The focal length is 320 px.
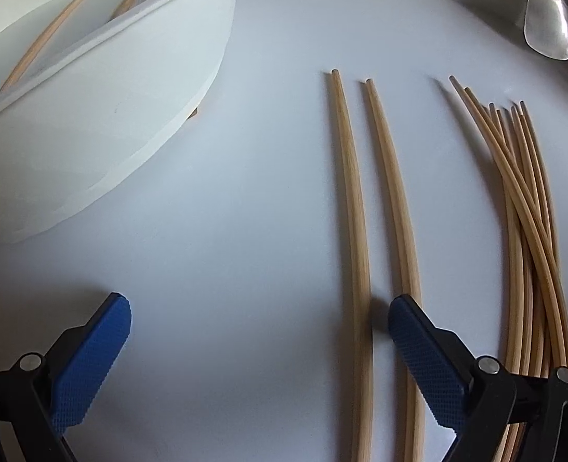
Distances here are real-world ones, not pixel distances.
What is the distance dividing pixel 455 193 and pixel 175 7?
14.5 cm

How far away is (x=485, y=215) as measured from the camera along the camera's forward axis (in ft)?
0.455

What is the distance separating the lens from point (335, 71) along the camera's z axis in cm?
17.0

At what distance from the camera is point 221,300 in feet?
0.376

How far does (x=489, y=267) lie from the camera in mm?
127

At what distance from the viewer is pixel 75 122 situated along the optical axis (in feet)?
0.242

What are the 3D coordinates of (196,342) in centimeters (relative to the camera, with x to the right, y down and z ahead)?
(-3.1, 4.1, 10.8)

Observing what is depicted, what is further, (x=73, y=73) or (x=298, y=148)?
(x=298, y=148)

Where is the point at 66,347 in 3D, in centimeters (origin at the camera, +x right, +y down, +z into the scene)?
(-5.9, 3.4, 6.9)

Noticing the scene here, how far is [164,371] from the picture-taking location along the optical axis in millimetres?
102

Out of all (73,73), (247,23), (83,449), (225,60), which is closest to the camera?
(73,73)

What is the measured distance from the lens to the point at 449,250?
130mm

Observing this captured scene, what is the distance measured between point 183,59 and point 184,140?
51mm

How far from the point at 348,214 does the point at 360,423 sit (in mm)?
84

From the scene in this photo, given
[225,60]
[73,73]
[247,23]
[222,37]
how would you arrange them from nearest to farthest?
1. [73,73]
2. [222,37]
3. [225,60]
4. [247,23]

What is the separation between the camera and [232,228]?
0.417ft

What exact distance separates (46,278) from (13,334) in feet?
0.106

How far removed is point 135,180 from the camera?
0.434ft

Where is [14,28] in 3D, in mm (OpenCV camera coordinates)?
(-233, -173, 158)

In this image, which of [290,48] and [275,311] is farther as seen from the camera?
[290,48]

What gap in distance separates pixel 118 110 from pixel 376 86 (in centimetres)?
14.5

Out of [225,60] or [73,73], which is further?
[225,60]

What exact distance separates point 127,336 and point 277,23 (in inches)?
8.51
